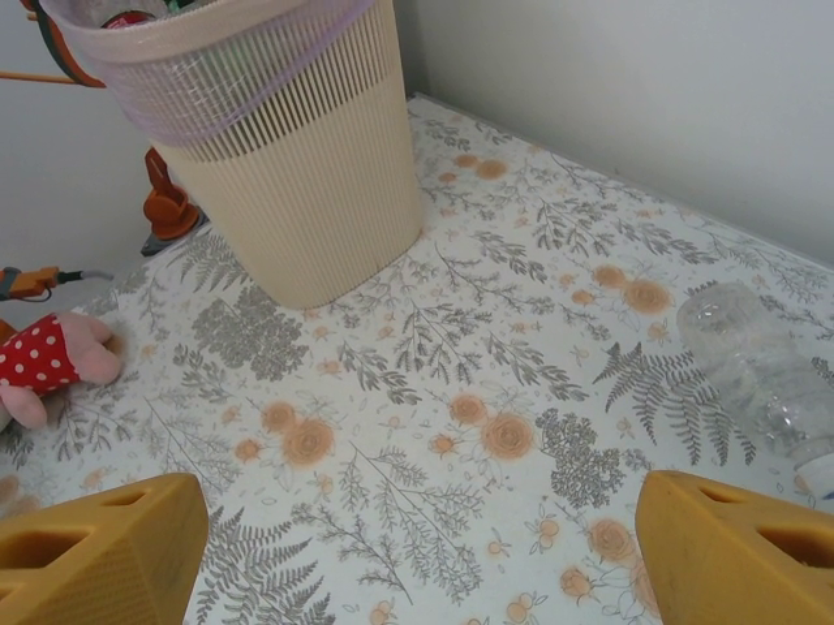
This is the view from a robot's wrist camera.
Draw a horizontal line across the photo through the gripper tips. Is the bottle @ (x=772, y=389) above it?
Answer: Yes.
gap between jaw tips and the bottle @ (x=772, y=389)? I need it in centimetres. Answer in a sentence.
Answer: From the end effector fingertips to the bottle @ (x=772, y=389) it is 42.1cm.
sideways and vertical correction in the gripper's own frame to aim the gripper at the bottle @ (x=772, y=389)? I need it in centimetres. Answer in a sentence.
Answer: Aligning the claw with the bottle @ (x=772, y=389) in the gripper's frame takes 28.1cm to the right and 16.3cm down.
